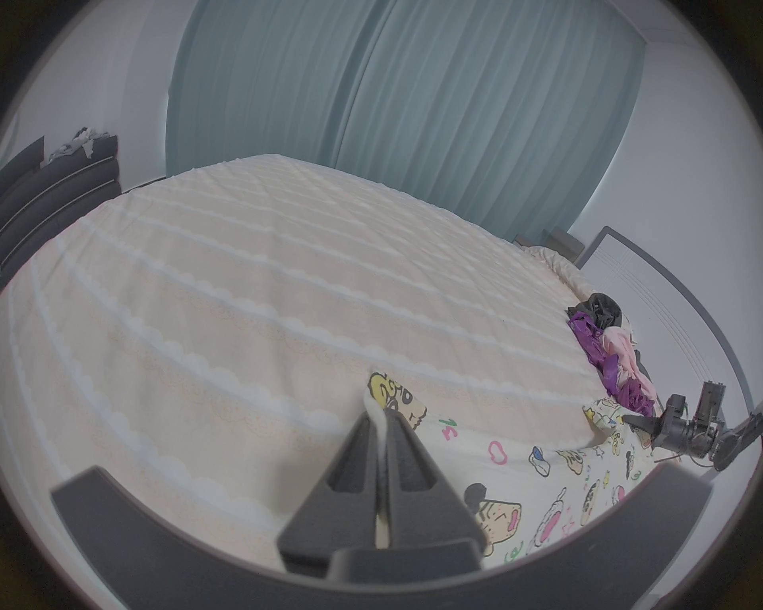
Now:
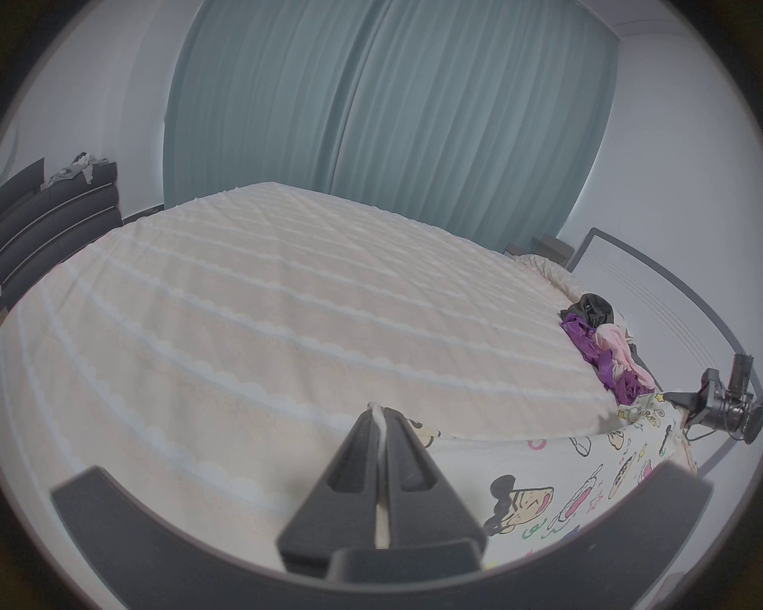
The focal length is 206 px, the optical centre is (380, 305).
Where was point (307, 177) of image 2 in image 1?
[312, 152]
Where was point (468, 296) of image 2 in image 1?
[475, 284]
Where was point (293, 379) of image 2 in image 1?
[270, 366]
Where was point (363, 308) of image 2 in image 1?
[359, 289]
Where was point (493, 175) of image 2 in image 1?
[508, 161]
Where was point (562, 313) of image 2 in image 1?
[569, 311]
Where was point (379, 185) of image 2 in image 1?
[388, 162]
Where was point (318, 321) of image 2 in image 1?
[306, 301]
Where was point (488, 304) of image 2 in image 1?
[496, 294]
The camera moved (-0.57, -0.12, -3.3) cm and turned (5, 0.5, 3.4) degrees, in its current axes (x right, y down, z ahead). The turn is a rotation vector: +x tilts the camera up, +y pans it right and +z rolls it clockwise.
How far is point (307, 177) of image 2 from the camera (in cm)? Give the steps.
Same point in image 1: (312, 152)
Lens distortion: too large to triangulate
Depth: about 114.3 cm
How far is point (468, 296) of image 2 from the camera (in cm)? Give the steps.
Same point in image 1: (475, 284)
Lens distortion: small
Without the rotation = (475, 284) rotated by (-5, -0.5, -3.4) degrees = (471, 297)
Shift in x = 471 - 468 = 3 px, too small to triangulate
Depth: about 44.2 cm
